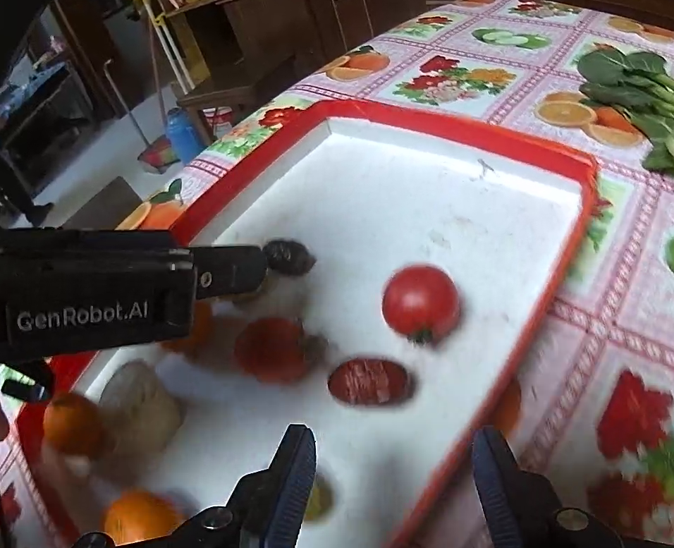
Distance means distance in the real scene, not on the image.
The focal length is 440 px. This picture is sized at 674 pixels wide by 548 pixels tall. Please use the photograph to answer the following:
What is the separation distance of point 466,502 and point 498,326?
0.08 m

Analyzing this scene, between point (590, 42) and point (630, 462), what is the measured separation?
0.41 meters

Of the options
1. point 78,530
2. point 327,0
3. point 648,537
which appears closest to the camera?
point 648,537

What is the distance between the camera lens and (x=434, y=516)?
13.6 centimetres

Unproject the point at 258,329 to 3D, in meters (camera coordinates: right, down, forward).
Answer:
(-0.033, 0.023, 0.178)

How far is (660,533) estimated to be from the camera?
10.1cm

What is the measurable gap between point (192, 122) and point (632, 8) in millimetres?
1444

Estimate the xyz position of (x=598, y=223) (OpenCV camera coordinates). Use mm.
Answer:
(137, -31, 200)

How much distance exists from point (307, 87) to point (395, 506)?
0.36 m

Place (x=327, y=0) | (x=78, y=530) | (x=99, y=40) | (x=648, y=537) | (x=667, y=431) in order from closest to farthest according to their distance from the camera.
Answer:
(x=648, y=537) → (x=667, y=431) → (x=78, y=530) → (x=327, y=0) → (x=99, y=40)

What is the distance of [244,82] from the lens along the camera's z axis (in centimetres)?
130.6

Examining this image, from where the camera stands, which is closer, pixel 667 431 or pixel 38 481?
pixel 667 431

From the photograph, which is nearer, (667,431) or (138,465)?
(667,431)

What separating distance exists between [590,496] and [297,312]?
155mm

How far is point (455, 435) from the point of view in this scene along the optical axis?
15.3 centimetres

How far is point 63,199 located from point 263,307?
285.5 centimetres

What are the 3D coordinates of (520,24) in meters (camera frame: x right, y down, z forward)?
(0.195, -0.291, 0.402)

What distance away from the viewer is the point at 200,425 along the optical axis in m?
0.19

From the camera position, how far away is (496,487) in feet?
0.28

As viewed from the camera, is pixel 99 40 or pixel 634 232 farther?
pixel 99 40

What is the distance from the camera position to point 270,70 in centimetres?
130.4

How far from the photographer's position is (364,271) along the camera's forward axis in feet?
0.72

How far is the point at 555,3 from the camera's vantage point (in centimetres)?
43.1
